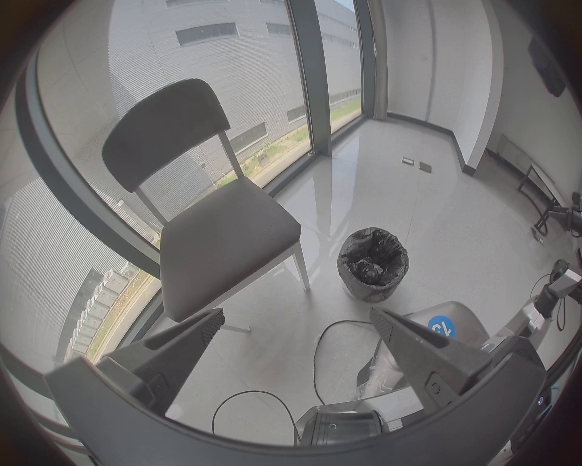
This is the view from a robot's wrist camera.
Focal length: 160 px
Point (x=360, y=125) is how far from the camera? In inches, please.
68.7 inches.
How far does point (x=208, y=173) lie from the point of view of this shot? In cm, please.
Roughly 74.9 centimetres.
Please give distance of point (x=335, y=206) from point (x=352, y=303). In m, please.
Just about 0.581 metres.
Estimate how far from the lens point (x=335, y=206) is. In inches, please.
Estimated at 37.7 inches.
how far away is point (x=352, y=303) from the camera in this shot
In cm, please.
The depth is 62.1 centimetres.
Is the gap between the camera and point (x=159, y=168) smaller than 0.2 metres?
No
